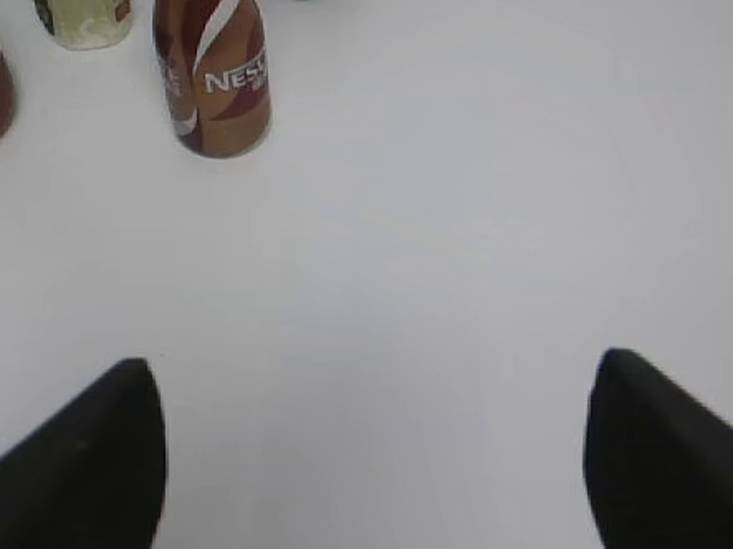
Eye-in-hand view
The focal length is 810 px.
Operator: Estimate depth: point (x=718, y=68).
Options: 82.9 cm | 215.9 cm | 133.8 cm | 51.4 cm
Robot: 51.4 cm
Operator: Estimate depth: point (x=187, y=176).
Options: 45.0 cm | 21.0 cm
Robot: 45.0 cm
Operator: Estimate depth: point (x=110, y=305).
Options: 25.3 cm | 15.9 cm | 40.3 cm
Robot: 40.3 cm
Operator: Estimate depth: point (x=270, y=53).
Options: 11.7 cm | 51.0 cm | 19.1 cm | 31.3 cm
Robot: 51.0 cm
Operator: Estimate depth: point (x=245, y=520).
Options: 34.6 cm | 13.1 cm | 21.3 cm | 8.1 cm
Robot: 34.6 cm
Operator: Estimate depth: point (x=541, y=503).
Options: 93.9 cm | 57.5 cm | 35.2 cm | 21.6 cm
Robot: 35.2 cm
